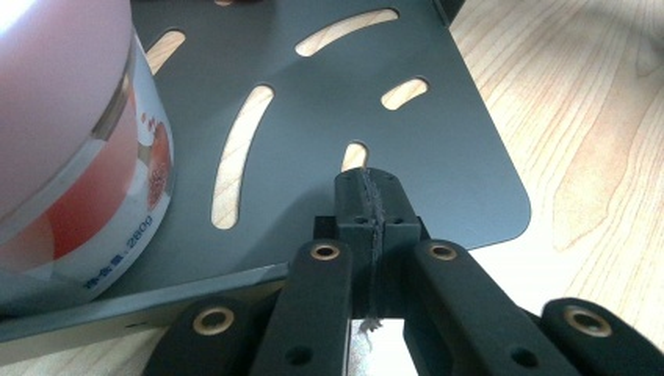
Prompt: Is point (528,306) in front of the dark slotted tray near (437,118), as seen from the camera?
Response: Yes

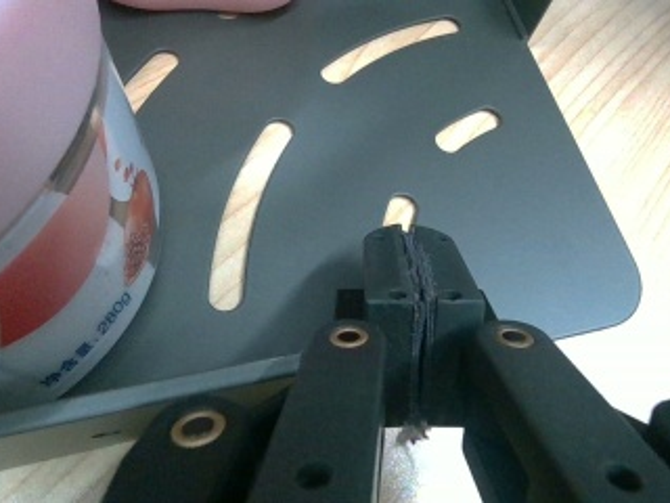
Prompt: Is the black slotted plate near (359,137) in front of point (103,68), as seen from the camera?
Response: No

